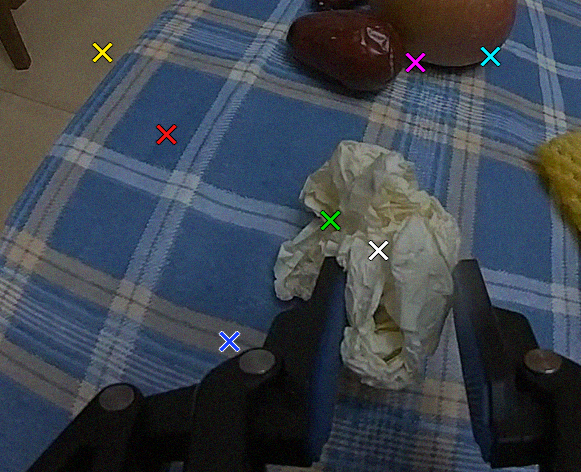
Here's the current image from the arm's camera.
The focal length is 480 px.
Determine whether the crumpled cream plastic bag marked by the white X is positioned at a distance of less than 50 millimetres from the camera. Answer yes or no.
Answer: no
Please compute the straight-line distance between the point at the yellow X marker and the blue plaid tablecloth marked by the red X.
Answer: 992 millimetres
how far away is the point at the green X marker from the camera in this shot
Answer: 141 millimetres
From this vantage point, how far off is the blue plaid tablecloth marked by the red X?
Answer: 185 millimetres
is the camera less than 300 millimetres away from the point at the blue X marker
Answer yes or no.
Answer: yes
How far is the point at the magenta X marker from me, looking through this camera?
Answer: 217 millimetres
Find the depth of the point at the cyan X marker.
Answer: 222 millimetres
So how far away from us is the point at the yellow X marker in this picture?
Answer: 1009 millimetres
